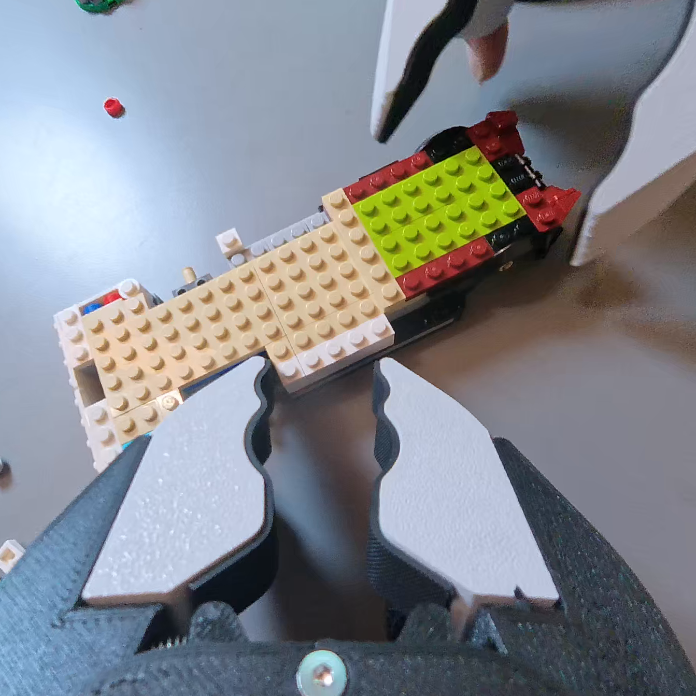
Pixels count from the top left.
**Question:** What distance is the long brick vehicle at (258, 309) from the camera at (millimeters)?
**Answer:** Maybe 142 mm.

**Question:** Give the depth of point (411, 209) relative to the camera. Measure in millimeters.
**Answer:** About 151 mm from the camera.

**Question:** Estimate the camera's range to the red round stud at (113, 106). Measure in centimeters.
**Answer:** Looks like 20.5 cm.

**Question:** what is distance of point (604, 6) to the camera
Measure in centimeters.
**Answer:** Maybe 20.7 cm.

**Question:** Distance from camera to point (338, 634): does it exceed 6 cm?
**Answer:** Yes

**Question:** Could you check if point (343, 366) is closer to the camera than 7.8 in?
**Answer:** Yes

